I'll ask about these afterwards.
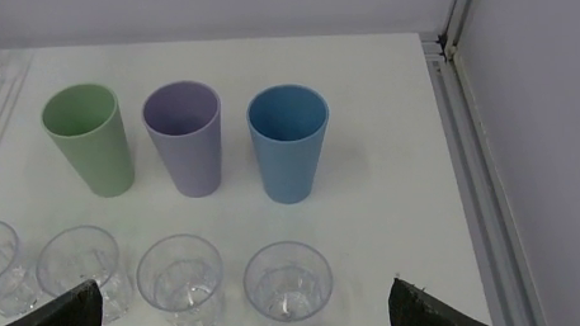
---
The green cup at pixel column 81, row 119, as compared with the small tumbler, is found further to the left in the image.
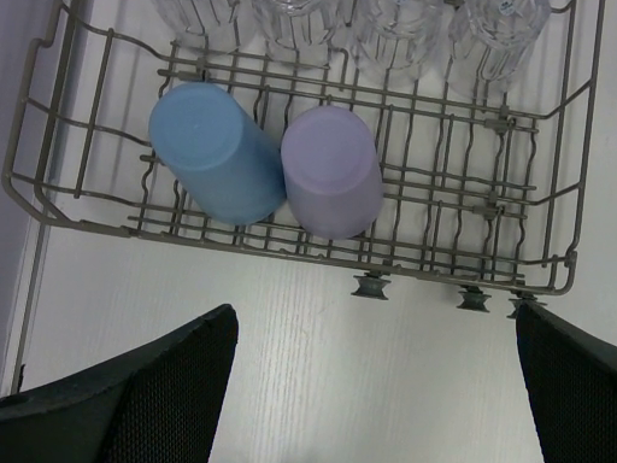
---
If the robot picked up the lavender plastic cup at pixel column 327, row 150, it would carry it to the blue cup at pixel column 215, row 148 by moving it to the left in the frame.
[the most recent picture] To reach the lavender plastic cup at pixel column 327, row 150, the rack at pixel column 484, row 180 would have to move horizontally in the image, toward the left.
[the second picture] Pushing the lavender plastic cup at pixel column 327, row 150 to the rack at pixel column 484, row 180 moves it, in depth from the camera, farther
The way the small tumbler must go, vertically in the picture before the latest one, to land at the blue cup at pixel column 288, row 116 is up.
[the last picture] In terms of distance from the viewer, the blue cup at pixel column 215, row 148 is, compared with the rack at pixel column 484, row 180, closer.
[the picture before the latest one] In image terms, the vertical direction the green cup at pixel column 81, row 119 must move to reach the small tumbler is down.
